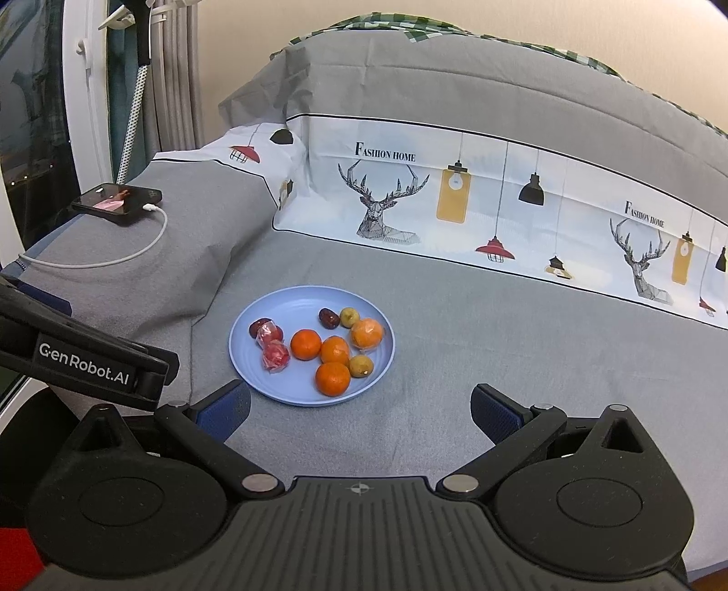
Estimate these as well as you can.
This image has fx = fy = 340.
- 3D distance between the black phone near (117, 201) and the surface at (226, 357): 26.6 cm
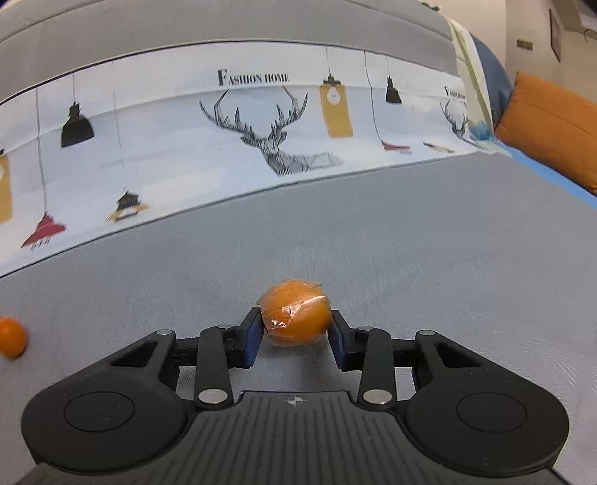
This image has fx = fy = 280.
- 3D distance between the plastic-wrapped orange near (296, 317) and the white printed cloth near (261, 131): 38.7 cm
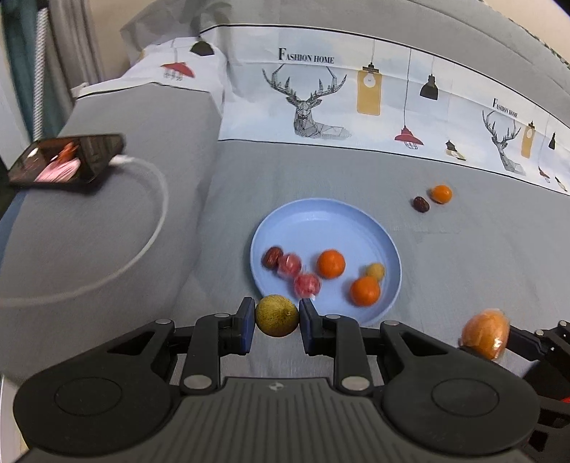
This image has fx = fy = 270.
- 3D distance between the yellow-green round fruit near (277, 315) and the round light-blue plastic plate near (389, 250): 27.5 cm
